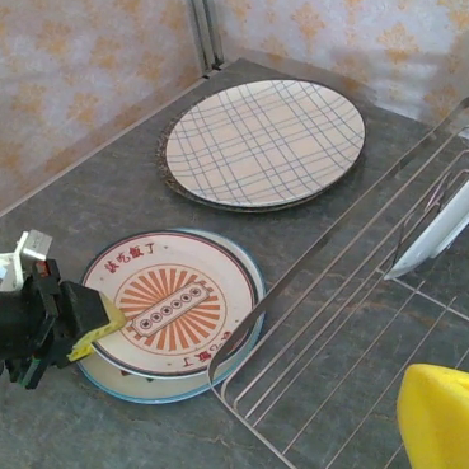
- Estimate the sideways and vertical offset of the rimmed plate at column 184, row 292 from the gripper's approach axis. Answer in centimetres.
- 0.4 centimeters right / 23.4 centimeters down
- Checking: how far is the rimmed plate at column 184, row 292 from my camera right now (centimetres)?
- ~51.0 centimeters
